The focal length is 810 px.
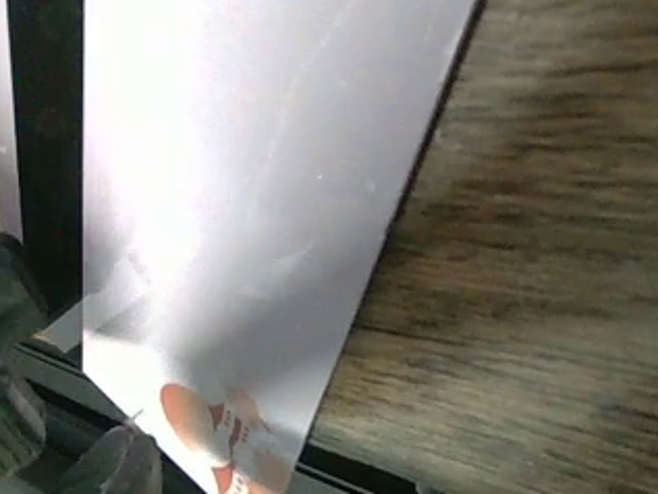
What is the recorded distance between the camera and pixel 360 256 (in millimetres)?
67

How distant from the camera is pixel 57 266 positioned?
105 millimetres

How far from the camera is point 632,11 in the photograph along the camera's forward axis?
0.044m

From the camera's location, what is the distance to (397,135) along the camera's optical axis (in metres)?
0.058

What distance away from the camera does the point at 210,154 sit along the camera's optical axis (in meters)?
0.073

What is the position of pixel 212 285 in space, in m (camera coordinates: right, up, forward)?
(-0.012, -0.004, 0.083)

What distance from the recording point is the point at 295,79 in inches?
2.41

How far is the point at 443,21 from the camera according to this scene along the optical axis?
51mm

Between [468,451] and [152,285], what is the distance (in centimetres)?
4.0

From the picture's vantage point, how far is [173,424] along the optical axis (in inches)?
4.16

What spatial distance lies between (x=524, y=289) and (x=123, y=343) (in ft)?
0.201

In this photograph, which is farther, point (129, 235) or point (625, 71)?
point (129, 235)

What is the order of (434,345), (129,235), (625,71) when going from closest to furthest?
(625,71)
(434,345)
(129,235)

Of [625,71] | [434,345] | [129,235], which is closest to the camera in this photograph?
[625,71]

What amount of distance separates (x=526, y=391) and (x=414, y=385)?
0.037 ft

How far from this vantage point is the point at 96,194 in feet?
0.293

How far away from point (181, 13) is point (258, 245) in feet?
0.073

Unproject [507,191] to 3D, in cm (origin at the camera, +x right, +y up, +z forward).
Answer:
(1.2, 0.4, 5.5)

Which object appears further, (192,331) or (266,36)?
(192,331)

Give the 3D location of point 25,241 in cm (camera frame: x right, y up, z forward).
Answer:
(-4.1, 0.1, 10.8)

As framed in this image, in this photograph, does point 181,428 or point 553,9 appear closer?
point 553,9
